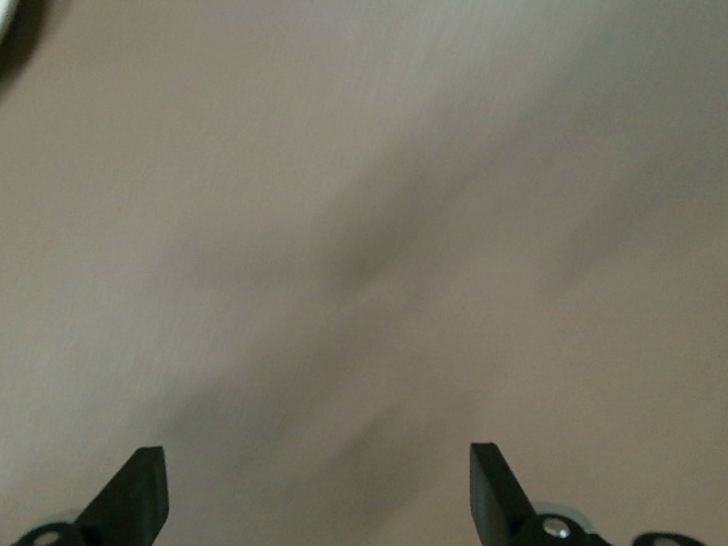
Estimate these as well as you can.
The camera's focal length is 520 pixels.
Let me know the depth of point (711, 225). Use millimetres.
~231 mm
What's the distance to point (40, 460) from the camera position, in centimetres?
~26 cm
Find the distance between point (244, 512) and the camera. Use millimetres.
~263 mm
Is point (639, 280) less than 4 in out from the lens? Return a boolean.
False
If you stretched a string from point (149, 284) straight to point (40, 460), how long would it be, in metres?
~0.11 m
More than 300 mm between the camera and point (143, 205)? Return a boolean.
False
